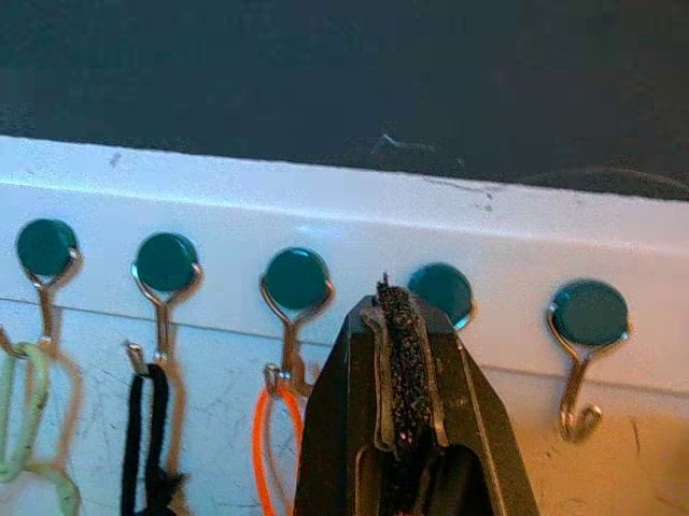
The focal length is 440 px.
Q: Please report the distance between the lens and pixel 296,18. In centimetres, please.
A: 12.7 cm.
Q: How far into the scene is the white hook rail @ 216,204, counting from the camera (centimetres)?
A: 13.0 cm.
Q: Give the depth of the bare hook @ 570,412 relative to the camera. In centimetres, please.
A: 11.7 cm.
